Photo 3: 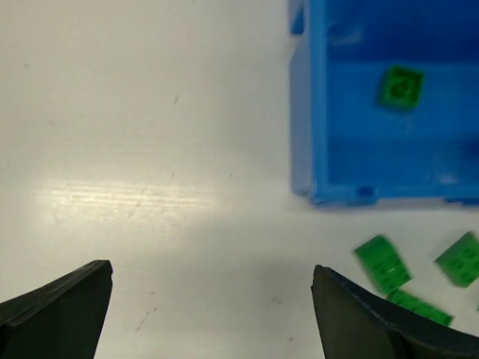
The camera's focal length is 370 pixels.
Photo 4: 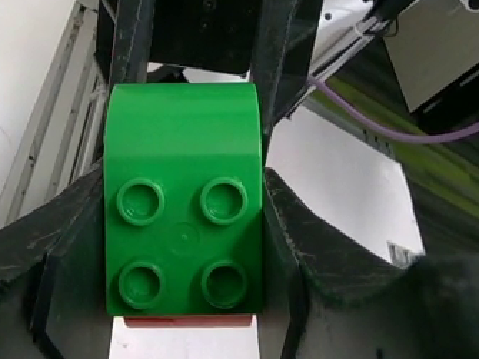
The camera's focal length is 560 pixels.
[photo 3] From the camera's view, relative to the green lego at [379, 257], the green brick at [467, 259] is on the right.
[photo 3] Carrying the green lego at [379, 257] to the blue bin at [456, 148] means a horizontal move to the right in the frame.
